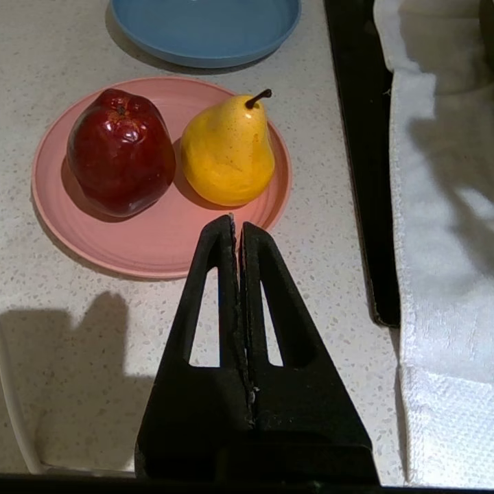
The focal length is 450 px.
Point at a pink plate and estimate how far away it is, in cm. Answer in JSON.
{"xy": [140, 245], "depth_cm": 32.7}
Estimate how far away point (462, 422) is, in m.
0.276
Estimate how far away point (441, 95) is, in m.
0.421
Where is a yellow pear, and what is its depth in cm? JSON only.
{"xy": [228, 162], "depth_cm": 30.4}
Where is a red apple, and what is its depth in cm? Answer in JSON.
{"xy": [121, 153], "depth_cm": 28.0}
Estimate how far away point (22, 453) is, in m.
0.256
